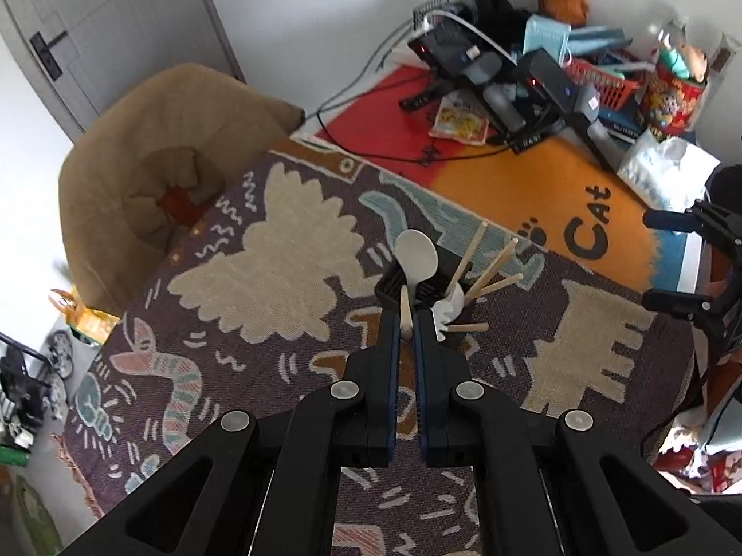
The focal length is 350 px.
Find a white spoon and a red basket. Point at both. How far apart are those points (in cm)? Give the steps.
White spoon: at (421, 259), depth: about 26.2 cm
Red basket: at (616, 91), depth: about 52.1 cm
Gap across the image: about 46.2 cm
Depth gap = 52.1 - 26.2 = 25.9 cm
Distance = sqrt(gap across the image^2 + depth gap^2) = sqrt(46.2^2 + 25.9^2) = 53.0 cm
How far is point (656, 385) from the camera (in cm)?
30.6
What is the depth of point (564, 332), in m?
0.359
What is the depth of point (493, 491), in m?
0.044
